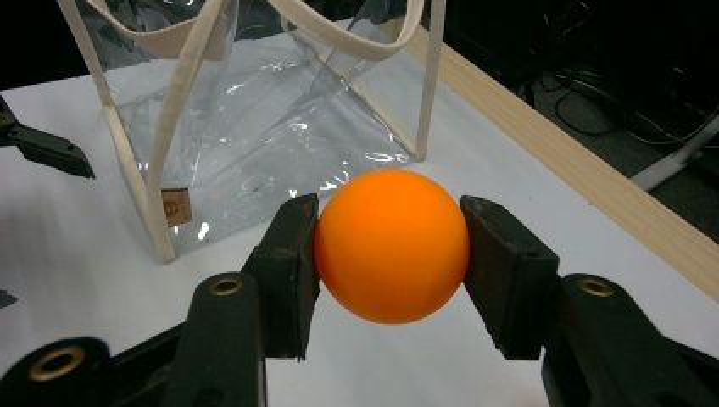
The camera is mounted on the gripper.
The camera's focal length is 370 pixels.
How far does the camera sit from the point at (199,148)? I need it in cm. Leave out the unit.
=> 34.4
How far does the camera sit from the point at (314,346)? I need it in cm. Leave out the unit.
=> 24.8
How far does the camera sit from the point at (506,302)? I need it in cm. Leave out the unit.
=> 7.3
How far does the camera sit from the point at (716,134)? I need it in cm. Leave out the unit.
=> 125.6
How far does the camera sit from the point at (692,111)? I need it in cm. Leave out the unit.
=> 150.1
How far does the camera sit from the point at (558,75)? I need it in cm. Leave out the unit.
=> 166.3
